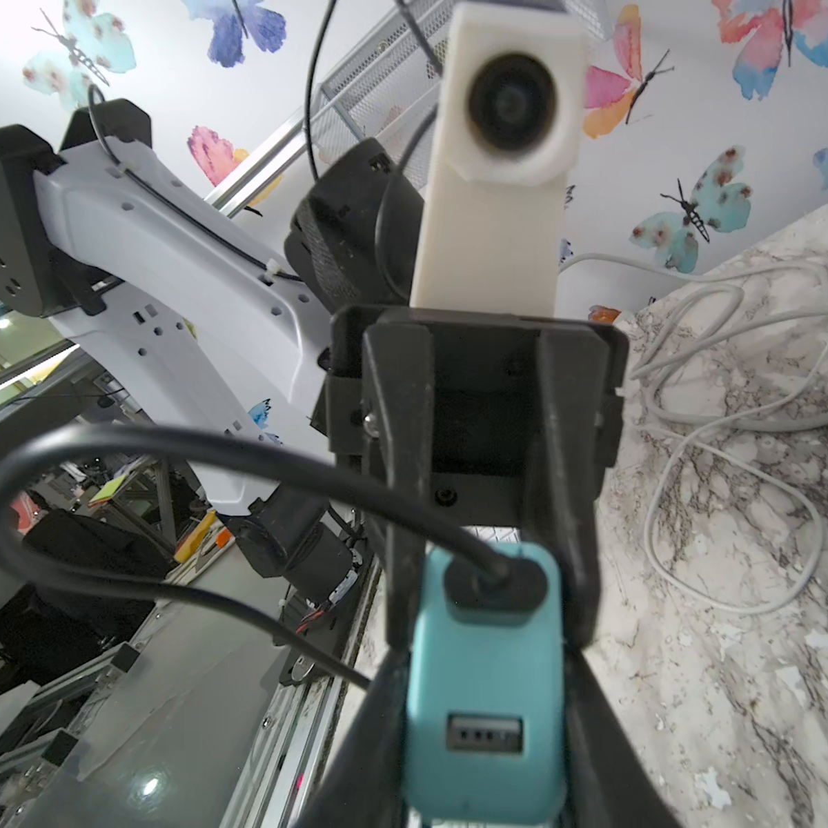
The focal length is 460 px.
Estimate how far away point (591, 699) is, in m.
0.08
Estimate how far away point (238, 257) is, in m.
0.25
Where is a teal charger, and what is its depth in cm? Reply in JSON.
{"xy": [483, 743], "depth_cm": 6.6}
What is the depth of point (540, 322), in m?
0.14
